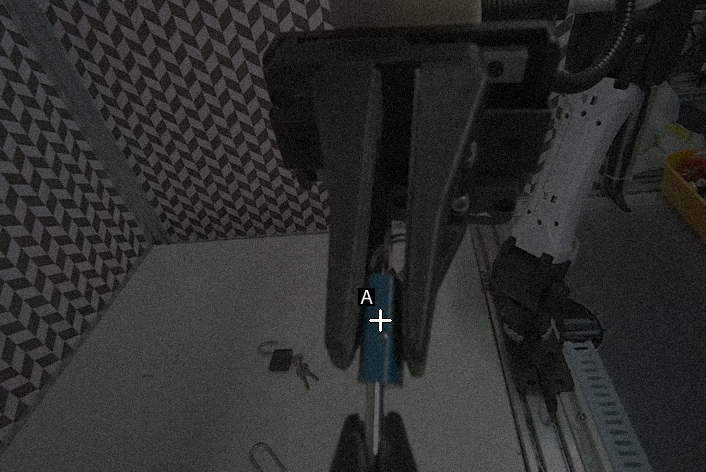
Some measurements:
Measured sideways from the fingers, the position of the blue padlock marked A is 0.2 inches right.
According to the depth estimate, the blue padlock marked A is 3.6 inches from the camera.
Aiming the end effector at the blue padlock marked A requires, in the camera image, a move up.
